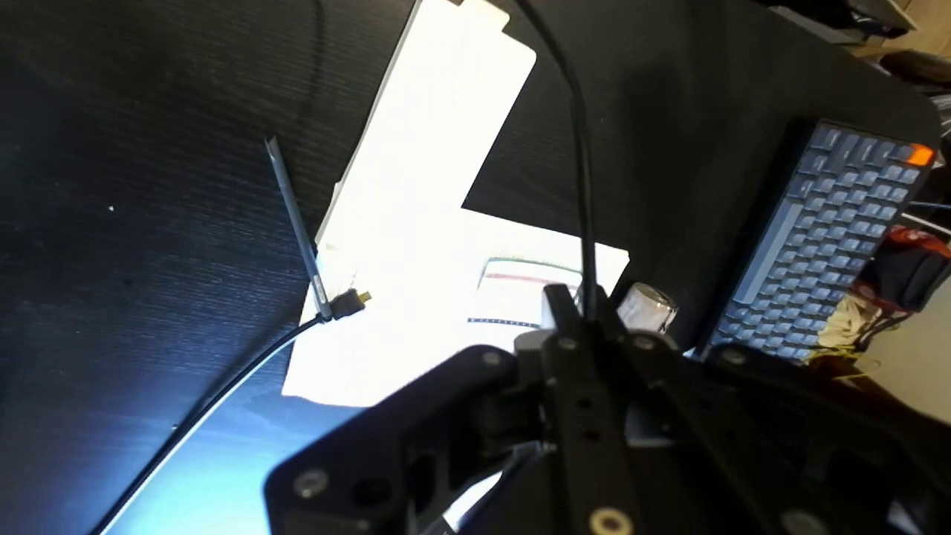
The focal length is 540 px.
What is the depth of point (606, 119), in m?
0.461
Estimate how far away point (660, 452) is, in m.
0.095
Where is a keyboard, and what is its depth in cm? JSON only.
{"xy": [859, 172], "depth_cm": 51.8}
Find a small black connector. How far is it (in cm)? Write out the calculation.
Location: (348, 302)
Edge pixels: (331, 311), (368, 293)
Apparent span = √((368 - 331)² + (311 - 293)²) = 41 px
Actual span ≈ 3.4 cm
Distance from the camera = focal length × actual span / apparent span = 540 × 3.4 / 41 = 44.8 cm
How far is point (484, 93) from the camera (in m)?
0.421
